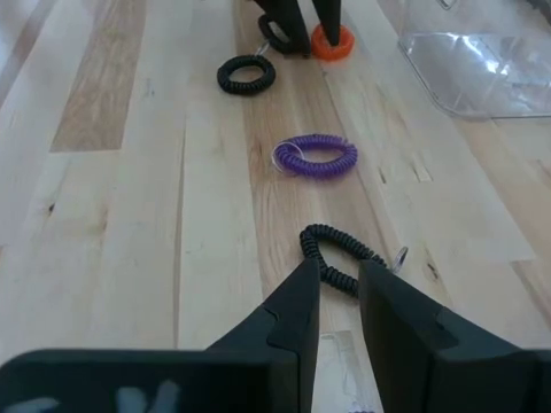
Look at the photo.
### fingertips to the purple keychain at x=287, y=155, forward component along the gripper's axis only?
0.161 m

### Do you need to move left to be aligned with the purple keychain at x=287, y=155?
yes

